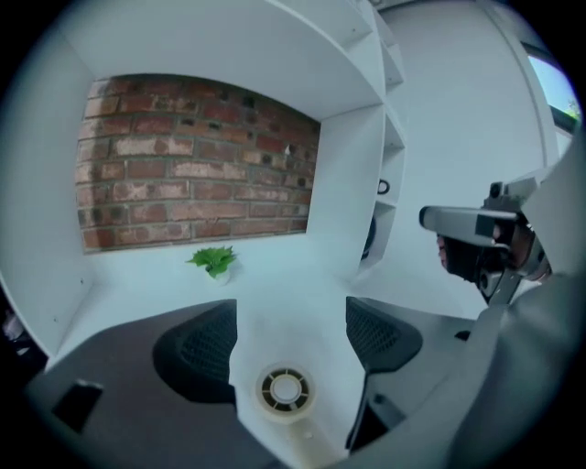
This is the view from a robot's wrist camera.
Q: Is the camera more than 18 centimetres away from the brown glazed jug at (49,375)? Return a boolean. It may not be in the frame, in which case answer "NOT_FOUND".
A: NOT_FOUND
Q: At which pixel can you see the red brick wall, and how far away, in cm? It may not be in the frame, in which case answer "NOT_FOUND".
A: (184,166), 31.3 centimetres
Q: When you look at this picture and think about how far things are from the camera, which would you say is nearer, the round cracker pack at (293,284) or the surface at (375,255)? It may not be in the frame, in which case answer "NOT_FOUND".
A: NOT_FOUND
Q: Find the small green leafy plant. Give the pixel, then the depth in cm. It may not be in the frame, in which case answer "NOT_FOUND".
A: (212,261), 29.0 centimetres
